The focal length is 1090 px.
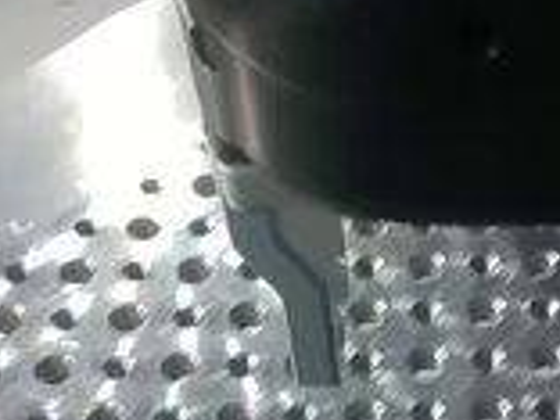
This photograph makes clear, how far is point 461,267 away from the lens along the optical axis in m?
0.266

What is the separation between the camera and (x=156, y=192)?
295 mm

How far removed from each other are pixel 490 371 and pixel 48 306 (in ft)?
0.353

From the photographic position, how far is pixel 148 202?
0.293 m

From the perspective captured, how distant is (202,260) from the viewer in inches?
10.95

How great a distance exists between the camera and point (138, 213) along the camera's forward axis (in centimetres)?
29.1

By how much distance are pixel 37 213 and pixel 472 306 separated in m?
0.115

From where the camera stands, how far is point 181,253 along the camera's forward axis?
280mm

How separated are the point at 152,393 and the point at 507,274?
89 millimetres

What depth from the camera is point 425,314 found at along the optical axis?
0.849 ft

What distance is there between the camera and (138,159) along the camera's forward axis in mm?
304

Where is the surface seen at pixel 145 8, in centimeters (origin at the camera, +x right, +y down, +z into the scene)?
(-3.9, -6.0, 34.7)

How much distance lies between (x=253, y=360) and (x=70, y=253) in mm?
59

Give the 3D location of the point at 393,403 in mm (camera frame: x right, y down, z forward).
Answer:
(25, 44, 243)

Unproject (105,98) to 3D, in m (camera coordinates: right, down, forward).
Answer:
(-0.048, -0.031, 0.321)

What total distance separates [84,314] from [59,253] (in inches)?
0.84

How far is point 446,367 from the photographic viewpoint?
248 mm

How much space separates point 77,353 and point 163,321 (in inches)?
0.82
